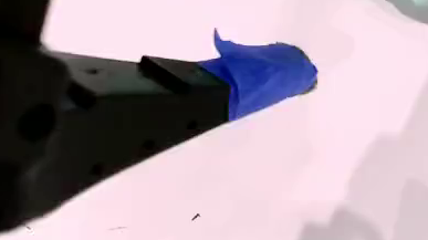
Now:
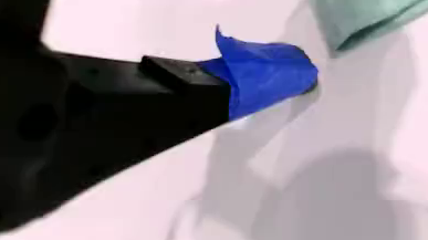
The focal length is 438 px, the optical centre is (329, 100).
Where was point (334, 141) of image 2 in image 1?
[422, 151]
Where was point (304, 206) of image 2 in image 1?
[397, 194]
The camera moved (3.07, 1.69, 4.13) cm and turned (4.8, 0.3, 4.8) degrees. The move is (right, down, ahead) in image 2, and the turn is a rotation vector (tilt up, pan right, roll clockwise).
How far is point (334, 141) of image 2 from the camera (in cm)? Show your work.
Same point in image 1: (422, 151)
Lens distortion: small
Without the rotation = (422, 151) rotated by (-4.8, -0.3, -4.8) degrees = (426, 181)
Parallax in x = 426 - 334 = 92 px
Pixels from centre = 426 - 329 = 97 px
Depth = (focal length * move right - pixels from centre * move ahead) / parallax = (438 * 3.07 - 97 * 4.13) / 92 = (1344.66 - 400.61) / 92 = 944.05 / 92 = 10.3 cm
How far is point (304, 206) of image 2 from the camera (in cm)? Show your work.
Same point in image 1: (397, 194)
Lens distortion: small
Without the rotation = (397, 194) rotated by (-4.8, -0.3, -4.8) degrees = (405, 227)
Parallax in x = 405 - 304 = 101 px
Pixels from centre = 405 - 329 = 76 px
Depth = (focal length * move right - pixels from centre * move ahead) / parallax = (438 * 3.07 - 76 * 4.13) / 101 = (1344.66 - 313.88) / 101 = 1030.78 / 101 = 10.2 cm
